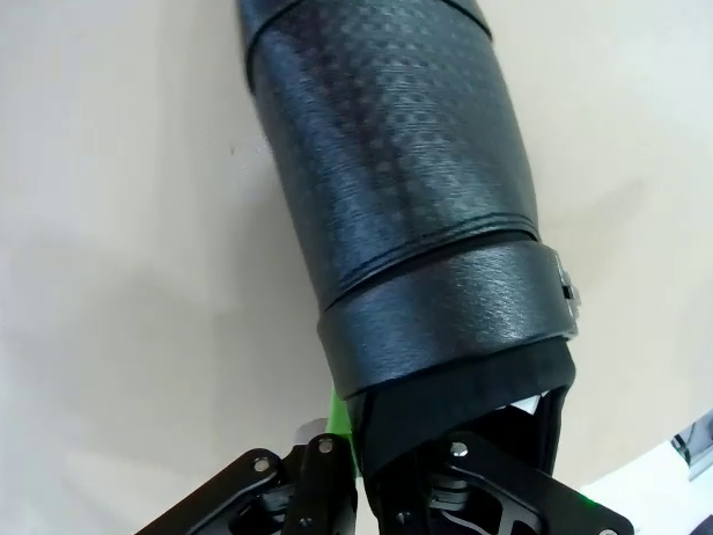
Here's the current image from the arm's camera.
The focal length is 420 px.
How far is the shoe seen at (391, 187) to the spot at pixel (490, 463)? Answer in a sentence. In the real scene, the shoe seen at (391, 187) and the spot at pixel (490, 463) are separated by 6.9 cm, point to point.
Tell me the distance between the camera and the spot at pixel (590, 437). Answer in a sentence. The estimated depth of the spot at pixel (590, 437) from the camera is 24.9 cm.
How far is the shoe seen at (391, 187) from where the picture was taken? Answer in a sentence. Relative to the camera, the shoe seen at (391, 187) sits at a depth of 9.5 cm.
Say which is nearer to the lens: the spot at pixel (142, 300) or the spot at pixel (490, 463). Answer in a sentence. The nearer to the camera, of the spot at pixel (142, 300) and the spot at pixel (490, 463), is the spot at pixel (490, 463).
Measure the straight-line distance from the spot at pixel (439, 189) to the spot at pixel (7, 292). Answer in a sentence. In the real scene, the spot at pixel (439, 189) and the spot at pixel (7, 292) are separated by 20.5 cm, point to point.
Find the depth of the spot at pixel (28, 99). Answer in a sentence. In this image, the depth of the spot at pixel (28, 99) is roughly 12.8 cm.
Which is nearer in depth, the spot at pixel (7, 292) or the spot at pixel (507, 180)? Answer in a sentence. Out of the spot at pixel (7, 292) and the spot at pixel (507, 180), closest to the camera is the spot at pixel (507, 180).
I need to know: is the spot at pixel (439, 189) over 20 cm from the camera? no
